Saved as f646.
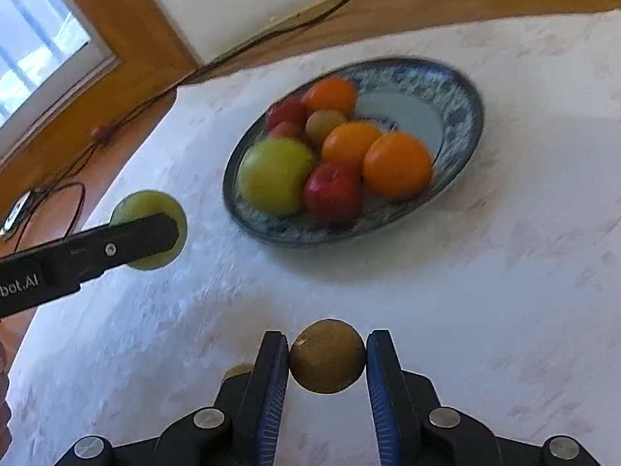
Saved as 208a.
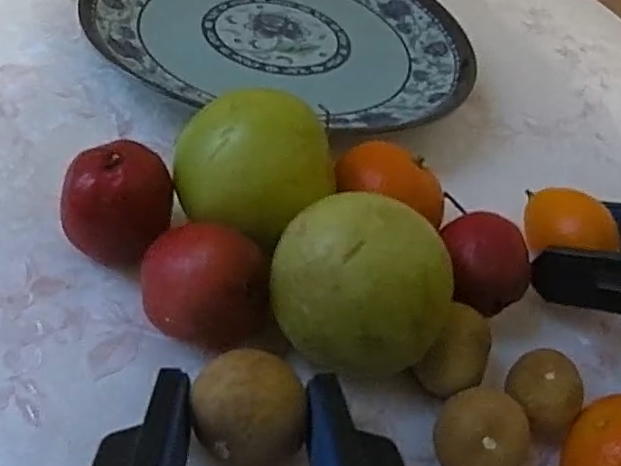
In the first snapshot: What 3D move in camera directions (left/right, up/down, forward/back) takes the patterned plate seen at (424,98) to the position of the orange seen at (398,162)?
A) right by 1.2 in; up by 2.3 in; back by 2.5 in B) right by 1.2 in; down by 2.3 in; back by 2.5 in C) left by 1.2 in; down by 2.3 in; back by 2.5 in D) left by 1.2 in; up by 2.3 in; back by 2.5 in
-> C
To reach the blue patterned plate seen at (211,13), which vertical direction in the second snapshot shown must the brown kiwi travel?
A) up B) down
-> A
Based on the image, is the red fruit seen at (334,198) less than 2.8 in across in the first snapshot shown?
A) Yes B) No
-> A
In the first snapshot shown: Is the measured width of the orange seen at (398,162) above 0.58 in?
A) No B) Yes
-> B
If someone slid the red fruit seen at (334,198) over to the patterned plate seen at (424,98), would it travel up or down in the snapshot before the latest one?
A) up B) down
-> A
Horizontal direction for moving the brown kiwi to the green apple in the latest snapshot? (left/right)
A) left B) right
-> A
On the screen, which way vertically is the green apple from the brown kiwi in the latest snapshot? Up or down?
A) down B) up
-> B
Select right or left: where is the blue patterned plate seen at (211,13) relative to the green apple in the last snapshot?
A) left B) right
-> A
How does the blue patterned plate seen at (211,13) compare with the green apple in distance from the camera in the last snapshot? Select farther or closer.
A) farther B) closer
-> A
